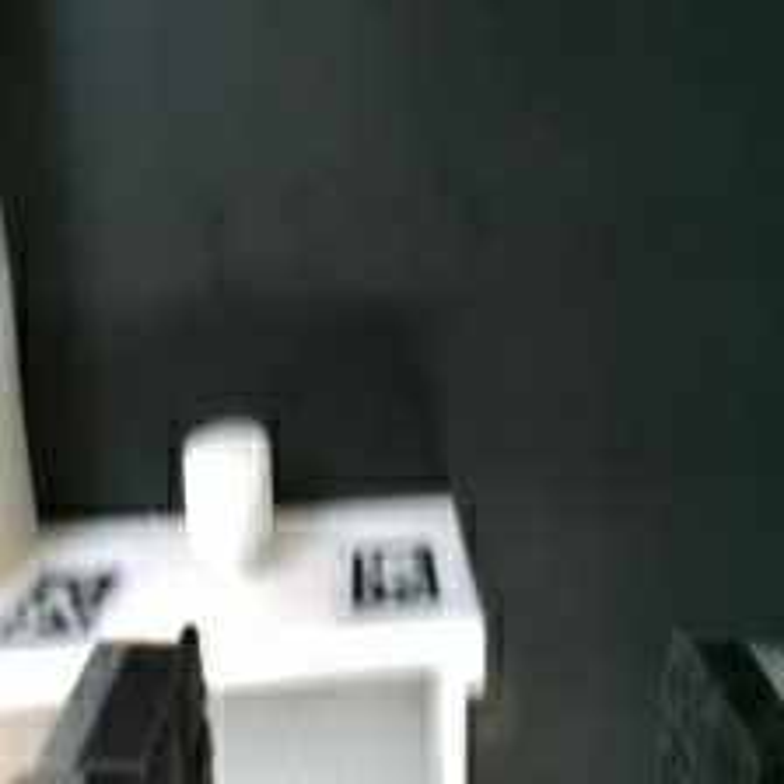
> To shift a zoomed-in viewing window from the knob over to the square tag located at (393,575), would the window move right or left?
right
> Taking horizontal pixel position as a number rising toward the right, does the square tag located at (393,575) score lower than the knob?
no
